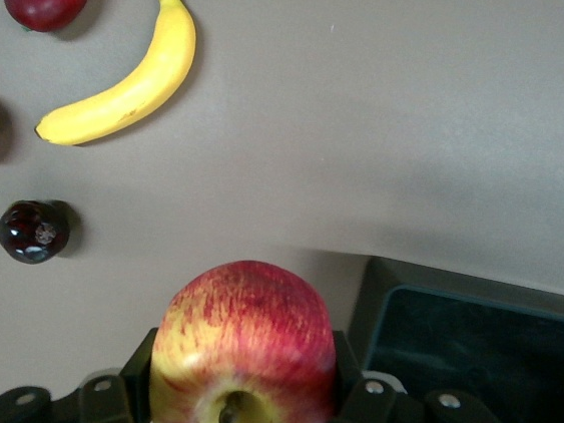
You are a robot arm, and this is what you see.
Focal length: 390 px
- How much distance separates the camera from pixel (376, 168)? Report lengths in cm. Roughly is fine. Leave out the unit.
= 39
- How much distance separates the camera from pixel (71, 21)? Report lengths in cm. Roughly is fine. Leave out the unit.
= 35
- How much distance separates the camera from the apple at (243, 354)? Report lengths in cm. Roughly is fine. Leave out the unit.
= 12
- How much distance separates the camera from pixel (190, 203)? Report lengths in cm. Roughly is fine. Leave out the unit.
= 40
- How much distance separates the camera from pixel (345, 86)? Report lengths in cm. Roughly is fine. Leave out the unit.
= 38
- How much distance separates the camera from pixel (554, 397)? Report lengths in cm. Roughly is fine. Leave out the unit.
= 44
